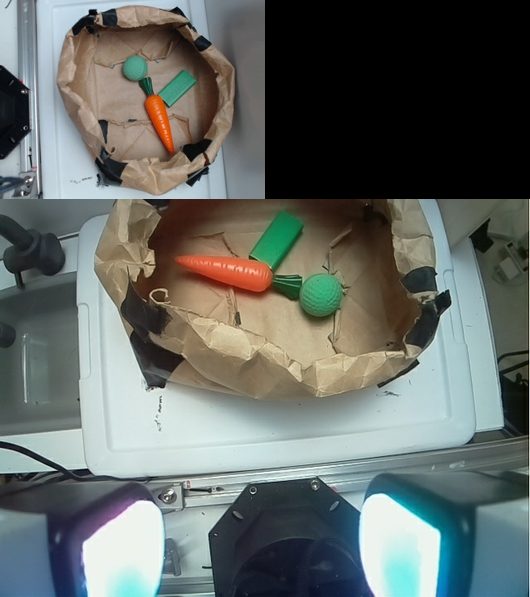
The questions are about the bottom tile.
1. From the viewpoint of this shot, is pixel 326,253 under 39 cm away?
yes
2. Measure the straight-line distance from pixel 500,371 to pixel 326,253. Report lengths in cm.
22.9 cm
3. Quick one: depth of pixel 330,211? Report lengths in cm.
27.2 cm
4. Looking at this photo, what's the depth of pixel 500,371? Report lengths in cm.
27.5 cm
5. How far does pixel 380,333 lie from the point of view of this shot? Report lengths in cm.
25.9 cm
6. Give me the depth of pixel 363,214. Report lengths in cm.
26.0 cm
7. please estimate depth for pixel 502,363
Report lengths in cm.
27.5 cm
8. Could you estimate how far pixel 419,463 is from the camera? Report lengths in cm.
27.2 cm
